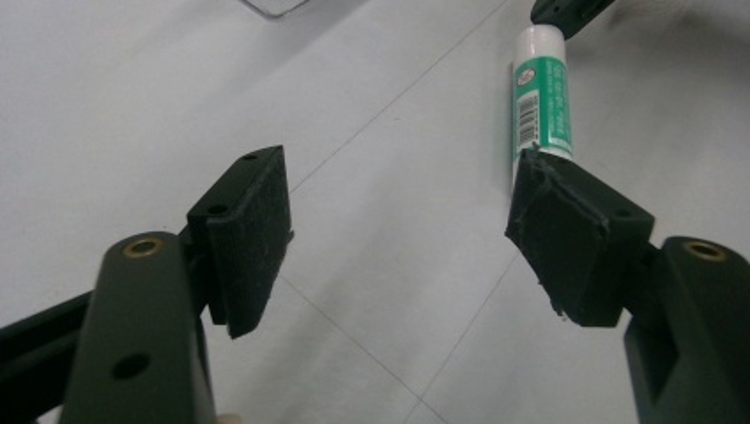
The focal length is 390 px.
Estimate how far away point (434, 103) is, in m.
0.20
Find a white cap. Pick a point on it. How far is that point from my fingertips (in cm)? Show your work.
Where the fingertips would meet: at (391, 195), depth: about 10.8 cm
White cap: at (540, 39), depth: about 19.3 cm
Ahead = object depth - fingertip depth = 19.3 - 10.8 = 8.5 cm
Right of the fingertips: about 7.9 cm
Down from the fingertips: about -8.3 cm
Distance = sqrt(ahead^2 + right^2 + down^2) = sqrt(8.5^2 + 7.9^2 + (-8.3)^2) = 14.3 cm
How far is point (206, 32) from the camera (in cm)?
20.8
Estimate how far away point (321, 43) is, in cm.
21.2
